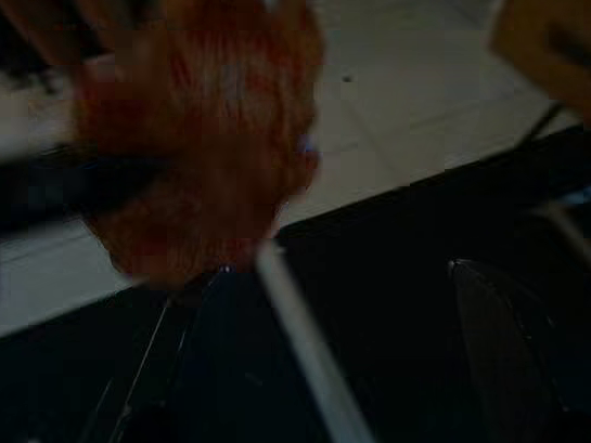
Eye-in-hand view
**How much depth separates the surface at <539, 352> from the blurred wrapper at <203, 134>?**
11.3 cm.

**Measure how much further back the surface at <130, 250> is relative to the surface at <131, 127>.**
4.0 cm.

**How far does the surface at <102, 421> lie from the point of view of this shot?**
6.5 cm.

